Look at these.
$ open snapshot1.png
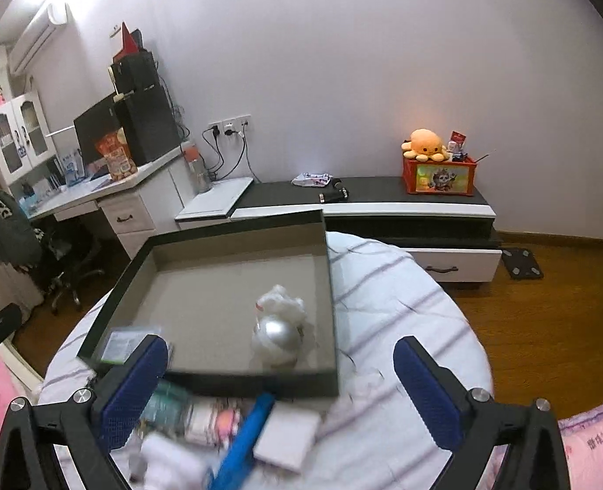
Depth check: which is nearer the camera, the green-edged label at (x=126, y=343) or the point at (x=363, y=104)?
the green-edged label at (x=126, y=343)
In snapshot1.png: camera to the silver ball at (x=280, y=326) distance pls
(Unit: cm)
23 centimeters
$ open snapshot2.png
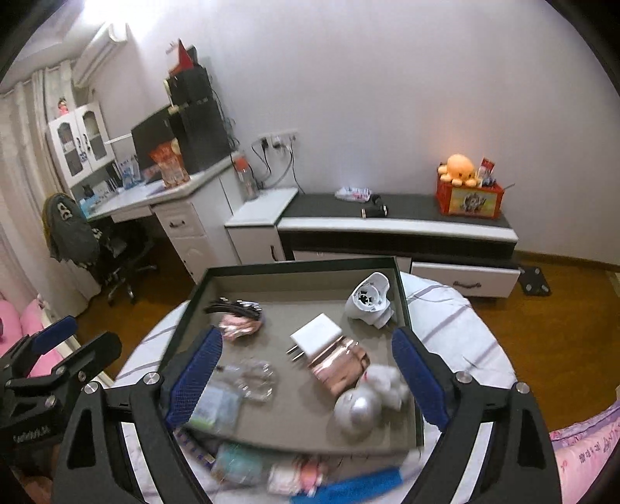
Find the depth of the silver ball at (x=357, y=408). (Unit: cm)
18 centimeters
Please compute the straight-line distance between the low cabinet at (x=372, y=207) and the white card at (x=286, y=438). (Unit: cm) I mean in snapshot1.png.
100 centimeters
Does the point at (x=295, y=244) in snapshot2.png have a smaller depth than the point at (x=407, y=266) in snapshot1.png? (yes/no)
no
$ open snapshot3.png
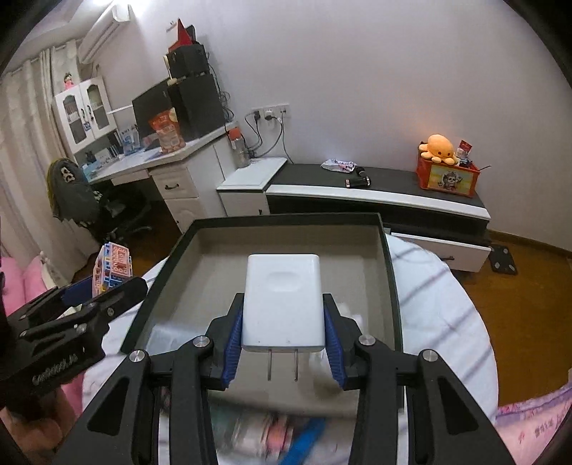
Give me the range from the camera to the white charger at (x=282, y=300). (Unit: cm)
11 centimeters
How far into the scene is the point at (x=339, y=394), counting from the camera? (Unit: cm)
14 centimeters
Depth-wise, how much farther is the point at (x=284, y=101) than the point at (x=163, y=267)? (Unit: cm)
81 centimeters
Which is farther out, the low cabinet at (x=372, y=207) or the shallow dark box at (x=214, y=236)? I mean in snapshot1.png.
the low cabinet
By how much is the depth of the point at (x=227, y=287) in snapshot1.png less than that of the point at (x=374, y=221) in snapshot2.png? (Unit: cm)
68 centimeters
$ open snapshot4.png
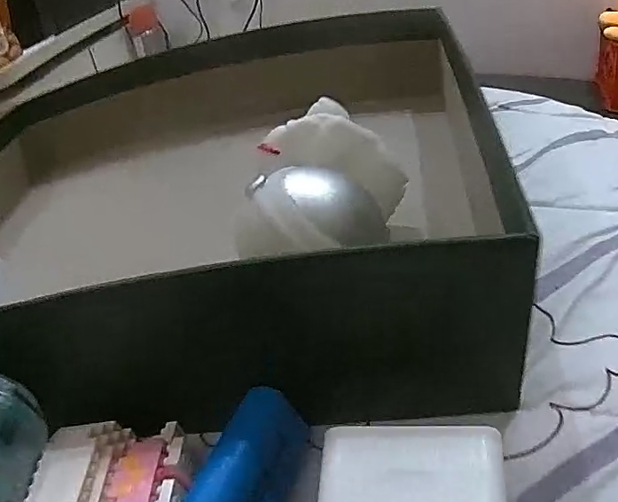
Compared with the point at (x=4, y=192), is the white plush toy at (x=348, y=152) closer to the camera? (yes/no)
yes
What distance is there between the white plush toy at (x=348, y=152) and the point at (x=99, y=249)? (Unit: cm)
14 centimeters
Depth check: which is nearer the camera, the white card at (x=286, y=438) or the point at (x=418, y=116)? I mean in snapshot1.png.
the white card at (x=286, y=438)
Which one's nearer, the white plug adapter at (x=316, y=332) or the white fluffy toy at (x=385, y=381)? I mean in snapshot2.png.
the white fluffy toy
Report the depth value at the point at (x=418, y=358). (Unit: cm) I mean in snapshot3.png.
6 centimeters
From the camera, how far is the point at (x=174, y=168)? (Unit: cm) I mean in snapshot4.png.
30 centimeters
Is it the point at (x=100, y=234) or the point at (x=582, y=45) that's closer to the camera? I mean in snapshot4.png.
the point at (x=100, y=234)
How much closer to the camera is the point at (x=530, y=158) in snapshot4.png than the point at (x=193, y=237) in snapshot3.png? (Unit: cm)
10 centimeters
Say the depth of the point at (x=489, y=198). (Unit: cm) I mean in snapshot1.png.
124 centimeters
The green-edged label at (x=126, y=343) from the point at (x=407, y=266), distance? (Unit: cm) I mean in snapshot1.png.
35 centimeters
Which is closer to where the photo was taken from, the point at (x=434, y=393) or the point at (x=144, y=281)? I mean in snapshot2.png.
the point at (x=434, y=393)
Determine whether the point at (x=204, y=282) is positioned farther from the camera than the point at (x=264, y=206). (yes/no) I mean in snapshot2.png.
no
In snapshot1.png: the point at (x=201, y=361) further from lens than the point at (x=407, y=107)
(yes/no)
no
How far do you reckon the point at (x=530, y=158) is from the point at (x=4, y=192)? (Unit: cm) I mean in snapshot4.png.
31 centimeters
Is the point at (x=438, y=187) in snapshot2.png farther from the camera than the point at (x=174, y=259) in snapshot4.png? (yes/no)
yes
